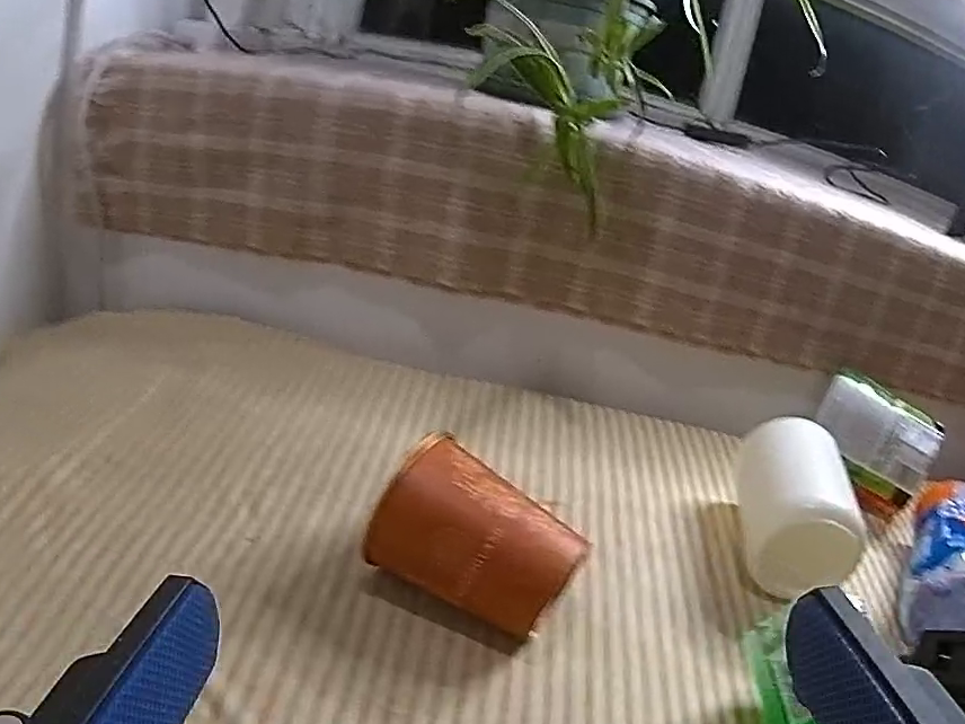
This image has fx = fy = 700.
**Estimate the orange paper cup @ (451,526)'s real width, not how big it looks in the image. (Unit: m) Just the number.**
0.059

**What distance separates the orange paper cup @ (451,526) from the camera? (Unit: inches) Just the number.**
11.6

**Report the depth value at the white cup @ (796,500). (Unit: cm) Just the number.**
34.7

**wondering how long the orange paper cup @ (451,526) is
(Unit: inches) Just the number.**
3.4

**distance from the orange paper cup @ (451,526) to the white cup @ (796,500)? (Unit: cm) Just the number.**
18.9

